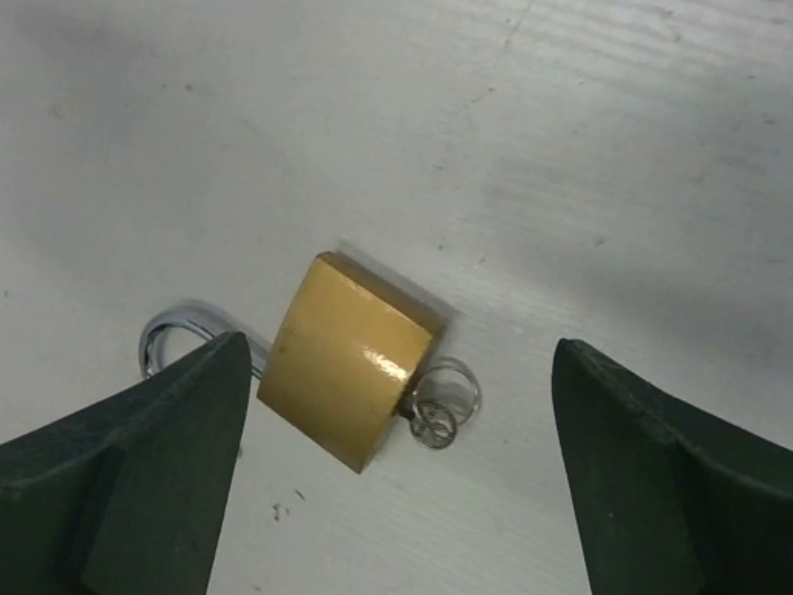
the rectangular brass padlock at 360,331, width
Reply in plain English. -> That'd be about 5.1 centimetres.
